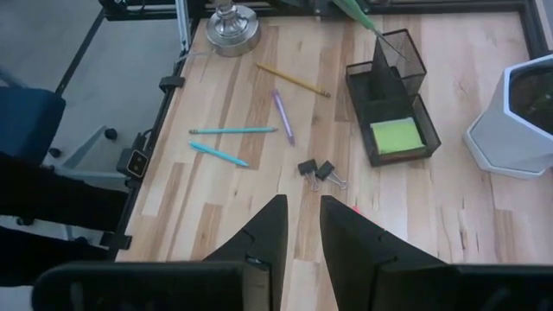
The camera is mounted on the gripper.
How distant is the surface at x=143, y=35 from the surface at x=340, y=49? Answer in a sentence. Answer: Measured in 3D, the distance from the surface at x=340, y=49 to the surface at x=143, y=35 is 192.6cm.
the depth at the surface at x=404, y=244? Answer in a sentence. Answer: The estimated depth of the surface at x=404, y=244 from the camera is 6.7cm.
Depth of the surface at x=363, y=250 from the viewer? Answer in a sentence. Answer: Measured from the camera, the surface at x=363, y=250 is 6.6cm away.
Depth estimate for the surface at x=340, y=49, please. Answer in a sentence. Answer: From where the picture was taken, the surface at x=340, y=49 is about 61.6cm away.
